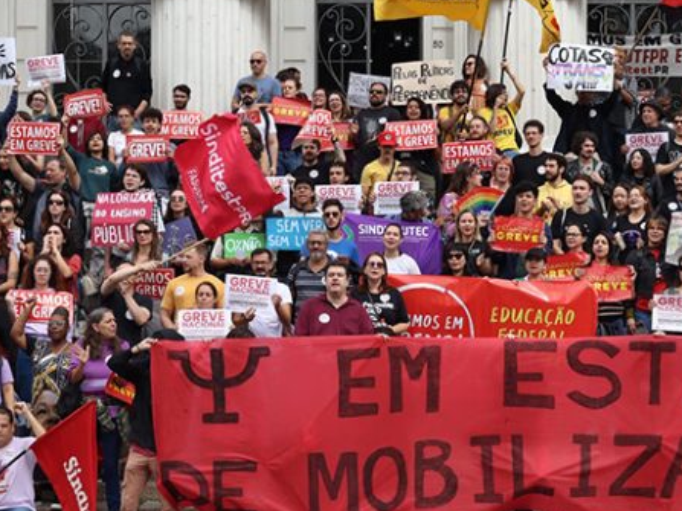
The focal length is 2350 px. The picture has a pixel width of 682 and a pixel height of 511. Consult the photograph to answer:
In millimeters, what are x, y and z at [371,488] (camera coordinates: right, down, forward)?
(222, 1698, 17144)

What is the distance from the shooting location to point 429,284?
1906cm

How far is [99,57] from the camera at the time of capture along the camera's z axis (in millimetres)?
29946

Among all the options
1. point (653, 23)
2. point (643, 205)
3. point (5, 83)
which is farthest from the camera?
point (653, 23)

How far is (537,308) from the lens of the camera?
61.6ft

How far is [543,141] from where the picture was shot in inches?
947

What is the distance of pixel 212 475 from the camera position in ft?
56.4

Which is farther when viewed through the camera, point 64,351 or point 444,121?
point 444,121

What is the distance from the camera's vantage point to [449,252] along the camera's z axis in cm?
1985

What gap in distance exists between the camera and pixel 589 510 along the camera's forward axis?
17.1 m

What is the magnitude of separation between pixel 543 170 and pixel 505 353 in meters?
4.09

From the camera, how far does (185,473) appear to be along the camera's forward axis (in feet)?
56.5

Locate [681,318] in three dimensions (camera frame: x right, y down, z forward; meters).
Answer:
(2.67, 0.49, 18.41)

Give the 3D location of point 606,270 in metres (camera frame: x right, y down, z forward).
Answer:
(2.18, 0.13, 19.26)

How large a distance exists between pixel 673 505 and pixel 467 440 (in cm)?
157

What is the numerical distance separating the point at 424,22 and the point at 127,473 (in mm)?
13218

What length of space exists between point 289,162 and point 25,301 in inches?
174

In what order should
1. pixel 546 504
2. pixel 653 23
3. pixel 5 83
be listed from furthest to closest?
pixel 653 23, pixel 5 83, pixel 546 504

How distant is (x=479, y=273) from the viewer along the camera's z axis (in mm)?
19959

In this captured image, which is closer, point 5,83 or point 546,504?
point 546,504

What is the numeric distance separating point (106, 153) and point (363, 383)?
5805 millimetres

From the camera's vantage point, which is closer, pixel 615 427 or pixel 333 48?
pixel 615 427

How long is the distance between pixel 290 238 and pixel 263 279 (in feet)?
6.90
